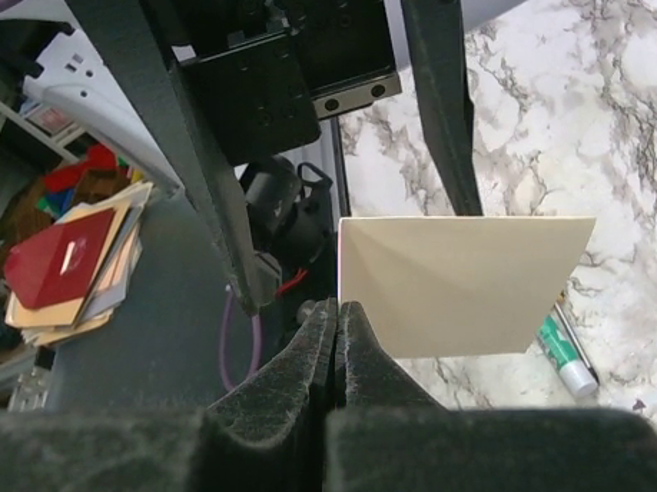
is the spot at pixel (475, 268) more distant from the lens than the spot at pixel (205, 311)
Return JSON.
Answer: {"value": false}
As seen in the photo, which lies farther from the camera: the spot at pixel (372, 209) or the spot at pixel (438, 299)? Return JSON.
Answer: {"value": "spot at pixel (372, 209)"}
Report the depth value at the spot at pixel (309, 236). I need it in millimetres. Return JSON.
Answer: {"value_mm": 630}
